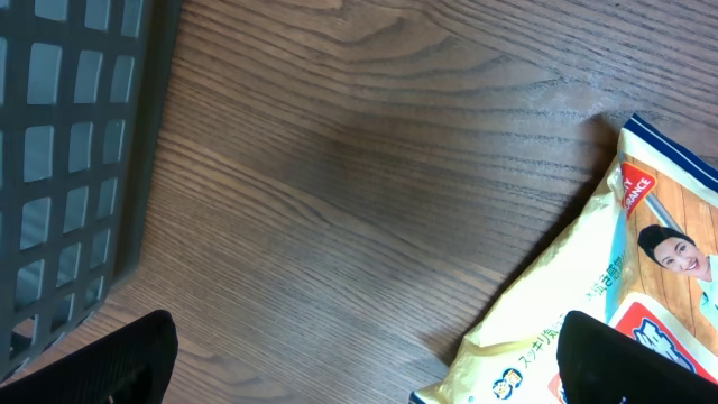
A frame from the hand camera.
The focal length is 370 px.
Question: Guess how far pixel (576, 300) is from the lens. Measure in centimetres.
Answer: 21.0

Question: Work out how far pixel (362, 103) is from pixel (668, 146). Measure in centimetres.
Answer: 15.6

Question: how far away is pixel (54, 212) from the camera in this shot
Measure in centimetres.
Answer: 18.4

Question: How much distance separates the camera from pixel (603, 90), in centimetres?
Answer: 19.6

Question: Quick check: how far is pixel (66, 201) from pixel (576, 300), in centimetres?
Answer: 28.6

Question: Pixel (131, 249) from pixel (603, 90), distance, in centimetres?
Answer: 33.3

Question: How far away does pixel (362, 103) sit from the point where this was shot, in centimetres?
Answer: 22.6

